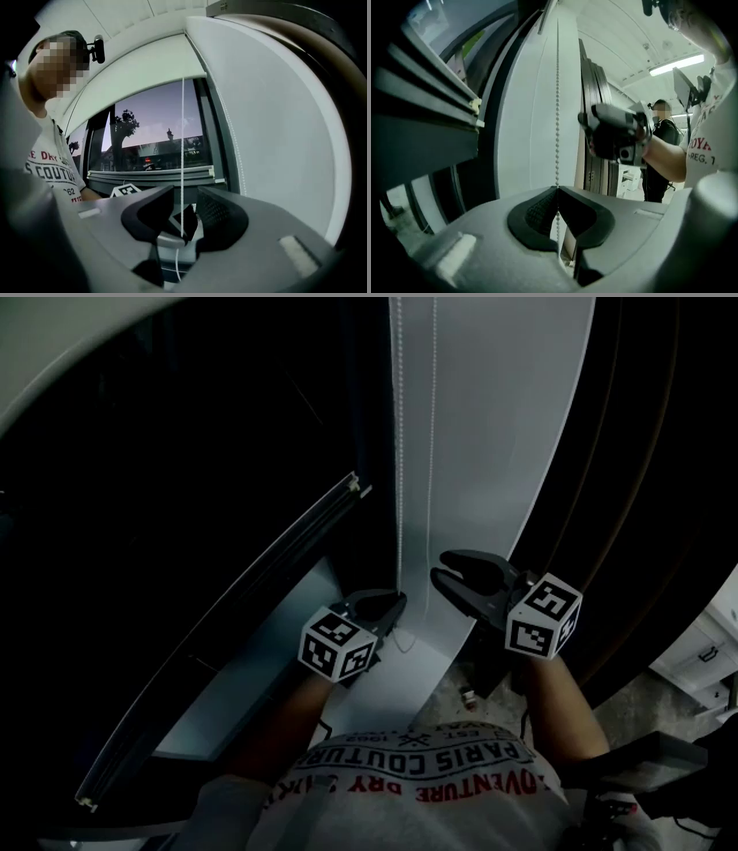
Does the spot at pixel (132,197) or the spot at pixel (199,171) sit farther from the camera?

The spot at pixel (199,171)

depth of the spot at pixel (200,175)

0.287 metres

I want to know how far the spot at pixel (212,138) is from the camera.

0.300 metres

